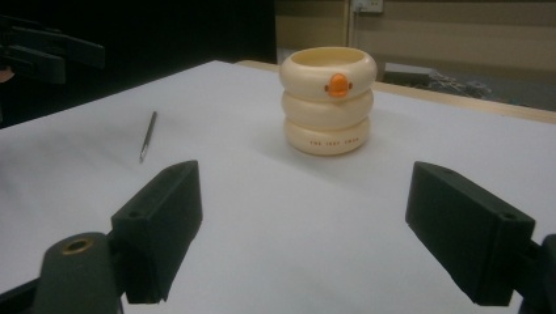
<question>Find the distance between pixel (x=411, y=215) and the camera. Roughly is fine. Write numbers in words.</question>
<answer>ten centimetres</answer>
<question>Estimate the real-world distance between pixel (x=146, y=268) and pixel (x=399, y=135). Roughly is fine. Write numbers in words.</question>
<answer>thirty-four centimetres</answer>
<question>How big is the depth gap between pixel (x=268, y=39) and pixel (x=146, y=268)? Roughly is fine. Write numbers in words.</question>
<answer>one hundred forty-one centimetres</answer>
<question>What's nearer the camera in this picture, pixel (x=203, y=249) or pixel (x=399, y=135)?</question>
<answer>pixel (x=203, y=249)</answer>
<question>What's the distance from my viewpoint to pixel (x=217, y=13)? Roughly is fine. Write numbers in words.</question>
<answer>one hundred forty-two centimetres</answer>
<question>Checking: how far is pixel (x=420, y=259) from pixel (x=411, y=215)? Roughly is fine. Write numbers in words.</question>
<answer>thirteen centimetres</answer>
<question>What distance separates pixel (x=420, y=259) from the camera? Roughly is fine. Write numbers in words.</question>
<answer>twenty centimetres</answer>
